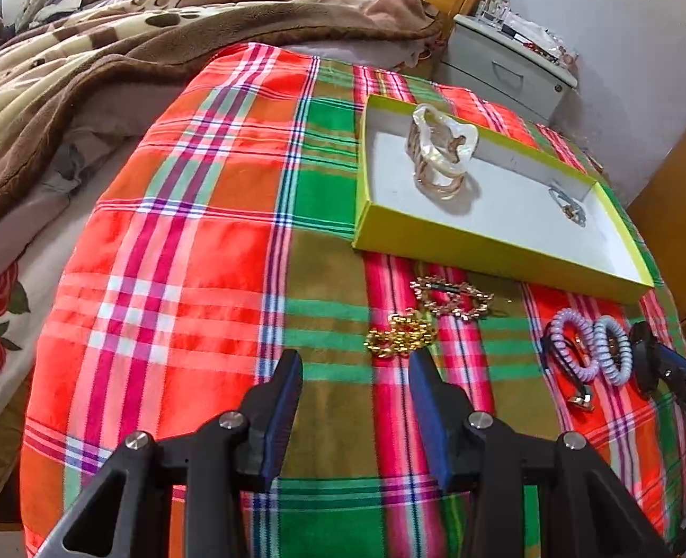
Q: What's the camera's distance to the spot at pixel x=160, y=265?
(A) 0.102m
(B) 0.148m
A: (B) 0.148m
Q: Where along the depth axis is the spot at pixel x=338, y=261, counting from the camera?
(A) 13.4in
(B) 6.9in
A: (B) 6.9in
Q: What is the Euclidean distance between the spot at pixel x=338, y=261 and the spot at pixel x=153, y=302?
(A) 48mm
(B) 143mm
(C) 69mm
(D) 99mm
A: (D) 99mm
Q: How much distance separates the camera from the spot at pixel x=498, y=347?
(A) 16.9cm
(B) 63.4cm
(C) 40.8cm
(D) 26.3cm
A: (A) 16.9cm
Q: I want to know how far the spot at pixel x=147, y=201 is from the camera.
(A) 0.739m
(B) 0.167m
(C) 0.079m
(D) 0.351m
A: (B) 0.167m
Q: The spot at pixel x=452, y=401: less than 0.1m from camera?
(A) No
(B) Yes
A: (B) Yes
